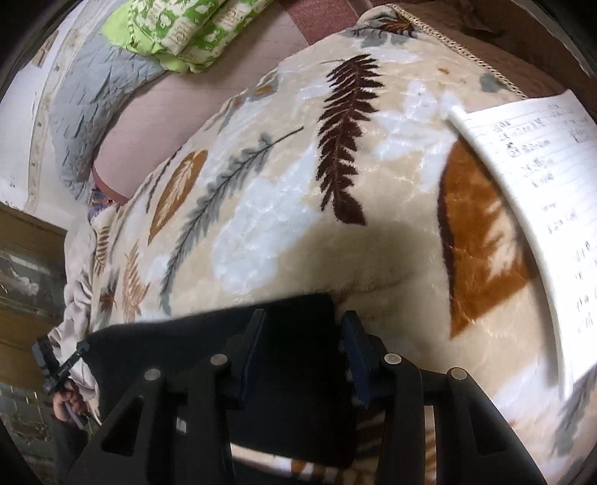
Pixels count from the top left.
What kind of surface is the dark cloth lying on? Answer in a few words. A soft, leaf-patterned blanket
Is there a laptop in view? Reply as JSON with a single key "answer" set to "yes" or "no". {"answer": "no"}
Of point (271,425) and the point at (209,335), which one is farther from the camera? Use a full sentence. Of the pair the point at (209,335) and point (271,425), the one farther out is the point at (209,335).
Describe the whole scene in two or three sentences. A black piece of cloth lies on a plush cream blanket printed with brown and grey leaves, with dark gripper jaws reaching in from the bottom. A lined page with handwriting is on the right, and cushions and a bright green and white patterned fabric are at the top left. At the left edge, a hand is next to another dark device near the far end of the cloth.
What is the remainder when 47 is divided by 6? The remainder is 5, because 6 times 7 is 42 and 47 minus 42 is 5.
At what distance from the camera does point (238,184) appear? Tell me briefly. The z-distance from the camera to point (238,184) is 0.208 meters.
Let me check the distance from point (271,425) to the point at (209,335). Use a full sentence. The actual distance between point (271,425) and the point at (209,335) is close to 0.085 meters.
